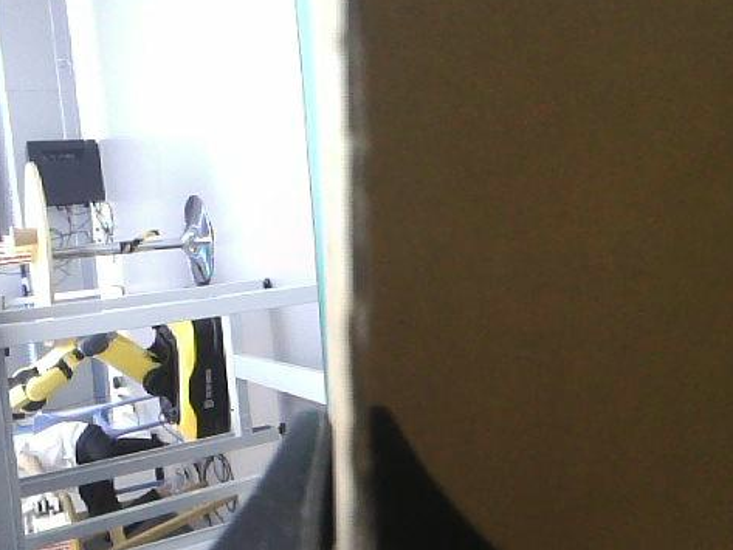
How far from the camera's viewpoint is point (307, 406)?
8.344 feet

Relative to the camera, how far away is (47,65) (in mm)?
4440

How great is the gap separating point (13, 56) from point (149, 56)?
129.0 centimetres

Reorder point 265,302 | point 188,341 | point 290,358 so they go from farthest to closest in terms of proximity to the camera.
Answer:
point 188,341 > point 290,358 > point 265,302

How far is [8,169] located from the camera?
175.74 inches

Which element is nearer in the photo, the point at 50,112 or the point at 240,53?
the point at 240,53

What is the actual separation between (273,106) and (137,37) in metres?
1.605

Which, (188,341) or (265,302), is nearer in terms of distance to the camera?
(265,302)

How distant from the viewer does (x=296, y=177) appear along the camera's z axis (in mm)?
2402

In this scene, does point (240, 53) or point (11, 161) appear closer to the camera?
point (240, 53)

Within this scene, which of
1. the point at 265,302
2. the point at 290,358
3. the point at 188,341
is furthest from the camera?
the point at 188,341

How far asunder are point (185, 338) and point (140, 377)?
1.029 feet

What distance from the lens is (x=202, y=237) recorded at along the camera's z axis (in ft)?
10.622

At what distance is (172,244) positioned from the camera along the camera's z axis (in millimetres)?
3453

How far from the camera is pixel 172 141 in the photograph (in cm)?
344.5

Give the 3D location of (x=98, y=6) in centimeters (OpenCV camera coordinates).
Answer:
(-149.3, -149.6, 422.0)

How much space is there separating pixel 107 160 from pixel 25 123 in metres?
0.512

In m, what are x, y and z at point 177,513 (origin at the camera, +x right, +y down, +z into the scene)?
(-0.704, 0.889, 2.850)

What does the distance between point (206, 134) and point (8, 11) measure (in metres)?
2.093

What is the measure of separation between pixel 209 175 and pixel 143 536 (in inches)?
54.59

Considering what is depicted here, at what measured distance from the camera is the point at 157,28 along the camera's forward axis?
341.7 cm

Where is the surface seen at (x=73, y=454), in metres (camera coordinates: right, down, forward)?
(-1.204, 0.740, 3.132)

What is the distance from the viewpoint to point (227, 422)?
3.043m
